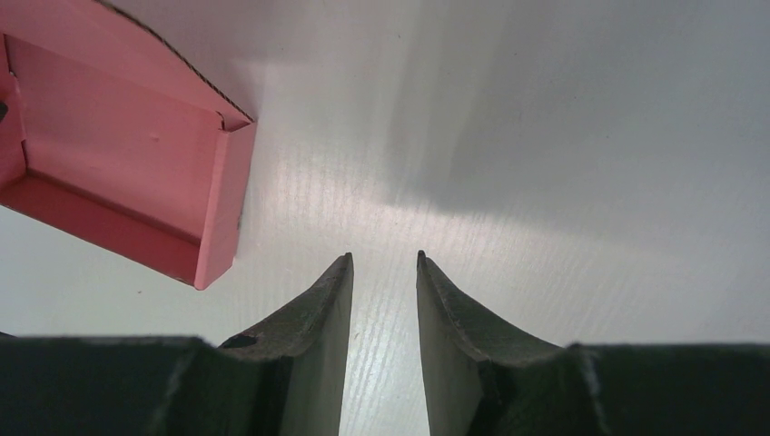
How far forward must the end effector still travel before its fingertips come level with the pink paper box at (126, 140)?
~6.5 cm

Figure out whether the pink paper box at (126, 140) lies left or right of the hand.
left

